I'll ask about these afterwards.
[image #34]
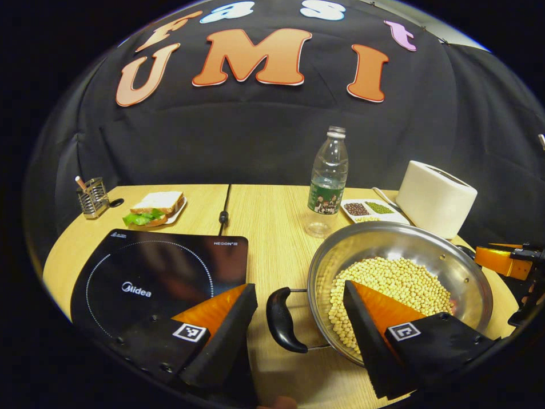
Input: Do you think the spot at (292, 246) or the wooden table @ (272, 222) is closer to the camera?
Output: the spot at (292, 246)
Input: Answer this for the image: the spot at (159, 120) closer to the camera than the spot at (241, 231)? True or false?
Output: false
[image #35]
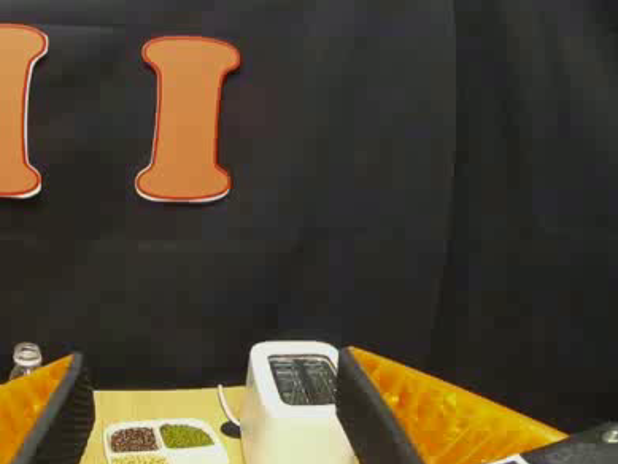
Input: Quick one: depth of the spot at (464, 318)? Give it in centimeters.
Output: 95.6 cm
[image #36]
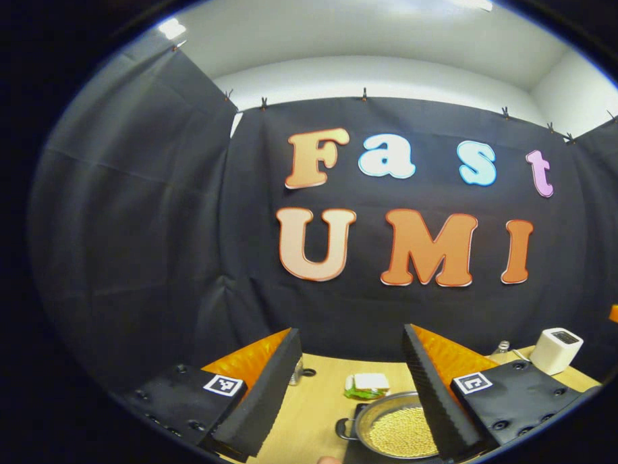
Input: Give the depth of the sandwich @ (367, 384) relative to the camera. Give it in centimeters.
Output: 47.2 cm
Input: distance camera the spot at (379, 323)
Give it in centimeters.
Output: 73.6 cm
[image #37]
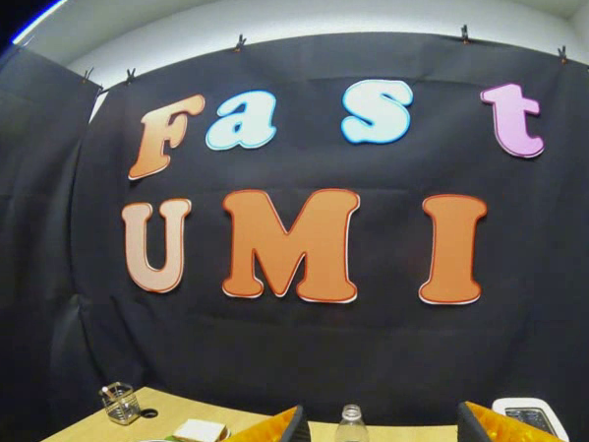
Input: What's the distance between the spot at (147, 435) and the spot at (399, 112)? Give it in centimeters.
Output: 116.3 cm
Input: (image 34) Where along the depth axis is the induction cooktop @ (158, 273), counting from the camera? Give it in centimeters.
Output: 16.1 cm
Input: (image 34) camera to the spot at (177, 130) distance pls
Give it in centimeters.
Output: 52.7 cm
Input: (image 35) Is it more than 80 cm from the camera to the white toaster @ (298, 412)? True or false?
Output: false
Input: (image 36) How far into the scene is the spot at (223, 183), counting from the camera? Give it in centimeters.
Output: 96.9 cm
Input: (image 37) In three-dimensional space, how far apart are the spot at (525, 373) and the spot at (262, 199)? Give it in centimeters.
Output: 89.9 cm
